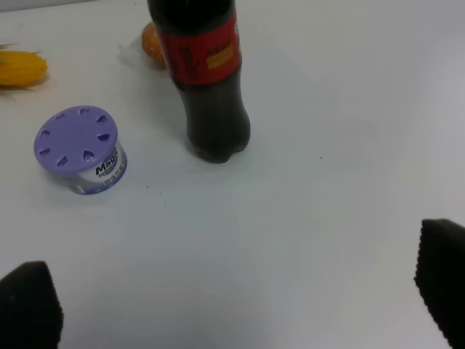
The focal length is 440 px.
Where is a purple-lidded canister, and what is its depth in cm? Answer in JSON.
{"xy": [78, 149], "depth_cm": 41.4}
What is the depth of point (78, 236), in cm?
41.8
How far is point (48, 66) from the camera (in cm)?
56.2
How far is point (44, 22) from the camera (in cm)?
61.5
